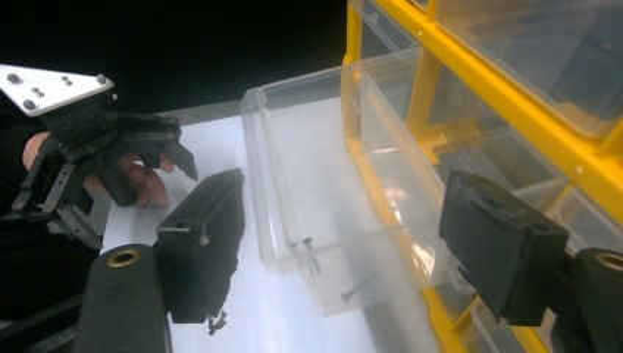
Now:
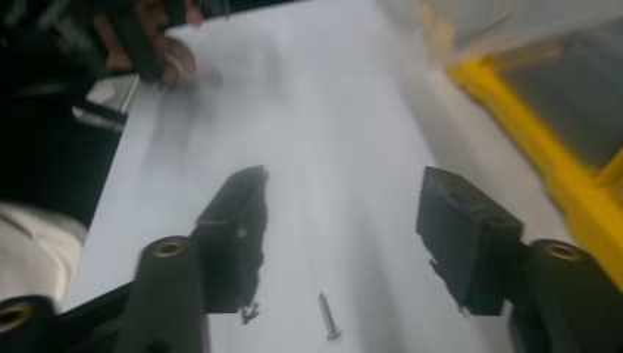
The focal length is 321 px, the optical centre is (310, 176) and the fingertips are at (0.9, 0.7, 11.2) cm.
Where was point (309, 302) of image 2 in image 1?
out of view
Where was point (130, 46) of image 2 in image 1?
[110, 186]
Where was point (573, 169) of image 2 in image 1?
[441, 316]
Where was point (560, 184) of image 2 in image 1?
[434, 324]
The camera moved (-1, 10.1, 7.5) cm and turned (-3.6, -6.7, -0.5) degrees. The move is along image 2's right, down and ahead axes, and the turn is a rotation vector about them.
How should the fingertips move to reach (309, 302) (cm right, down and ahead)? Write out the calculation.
In image 1: out of view, so can't triangulate
Depth by eye ≈ 17.8 cm
Right of the camera = (x - centre x) * depth / focal length = (309 - 310) * 17.8 / 321 = -0.1 cm
Down from the camera = (y - centre y) * depth / focal length = (302 - 176) * 17.8 / 321 = 7.0 cm
Offset = (right, down, depth) - fingertips = (-0.1, 7.0, 17.8) - (0.9, 0.7, 11.2) = (-1.0, 6.3, 6.6) cm
Between the fingers? no
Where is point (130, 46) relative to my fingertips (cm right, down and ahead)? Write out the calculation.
In image 1: (110, 186)
Lens distortion: small
Corrected for the turn = (110, 186) rotated by (3.6, 6.7, 0.5) degrees = (159, 164)
Disparity in y = 164 - 46 = 118 px
Pixels from centre = 164 - 176 = -12 px
Depth = (focal length * move down - pixels from centre * move ahead) / disparity = (321 * 10.1 - (-12) * 7.5) / 118 = (3242.1 - (-90)) / 118 = 3332.1 / 118 = 28.2 cm
Right of the camera ≈ -16.1 cm
Down from the camera ≈ -11.5 cm
Offset = (right, down, depth) - fingertips = (-16.1, -11.5, 28.2) - (0.9, 0.7, 11.2) = (-17.0, -12.2, 17.0) cm
Between the fingers? no
